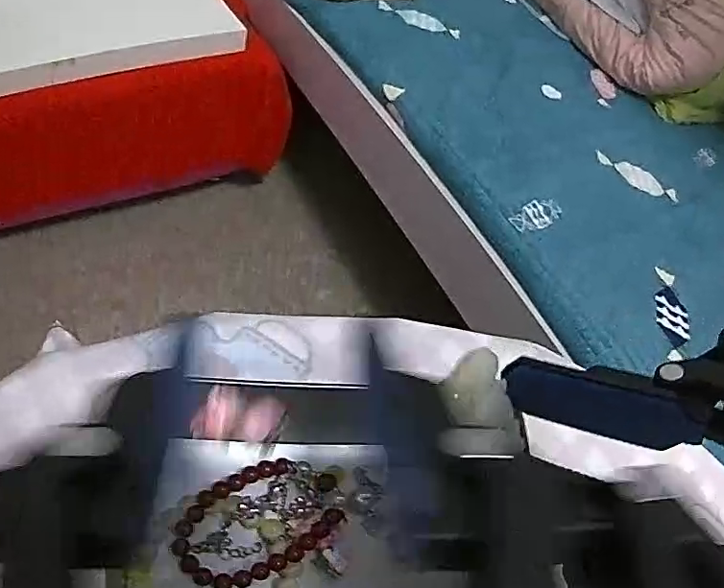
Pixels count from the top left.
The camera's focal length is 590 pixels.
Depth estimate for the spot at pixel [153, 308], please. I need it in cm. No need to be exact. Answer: 105 cm
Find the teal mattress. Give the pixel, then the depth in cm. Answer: [613, 180], 91 cm
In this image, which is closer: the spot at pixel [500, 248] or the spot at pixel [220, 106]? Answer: The spot at pixel [500, 248]
